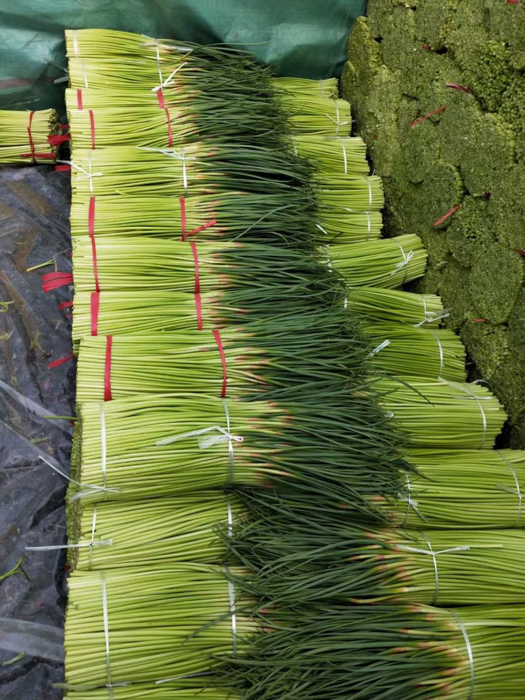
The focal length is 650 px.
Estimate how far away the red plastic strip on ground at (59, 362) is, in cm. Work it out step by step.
Edges: (48, 367), (73, 356)
Real size ≈ 11.1 cm
Apparent size = √((73 − 48)² + (367 − 356)²) = 27 px
Distance = focal length × real size ÷ apparent size = 650 × 11.1 ÷ 27 = 267.2 cm
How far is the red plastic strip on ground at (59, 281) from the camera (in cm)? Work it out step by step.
Edges: (41, 285), (72, 276)
Real size ≈ 12.9 cm
Apparent size = √((72 − 41)² + (285 − 276)²) = 32 px
Distance = focal length × real size ÷ apparent size = 650 × 12.9 ÷ 32 = 262.0 cm
